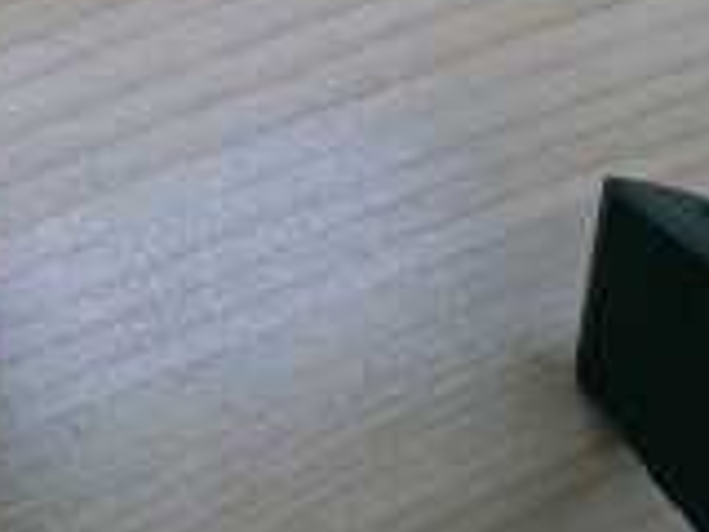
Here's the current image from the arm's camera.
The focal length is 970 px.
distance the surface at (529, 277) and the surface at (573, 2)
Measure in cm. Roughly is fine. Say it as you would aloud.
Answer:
Four centimetres.
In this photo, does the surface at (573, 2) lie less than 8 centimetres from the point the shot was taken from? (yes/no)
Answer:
No.
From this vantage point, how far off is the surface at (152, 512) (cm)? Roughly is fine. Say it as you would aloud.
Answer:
Ten centimetres.
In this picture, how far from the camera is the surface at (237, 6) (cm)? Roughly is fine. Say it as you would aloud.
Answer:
Thirteen centimetres.
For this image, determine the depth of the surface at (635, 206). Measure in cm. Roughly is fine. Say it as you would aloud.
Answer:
Nine centimetres.
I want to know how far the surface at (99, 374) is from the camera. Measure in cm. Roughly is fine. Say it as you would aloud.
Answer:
Ten centimetres.
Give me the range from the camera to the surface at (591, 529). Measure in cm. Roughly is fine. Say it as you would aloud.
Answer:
Eleven centimetres.
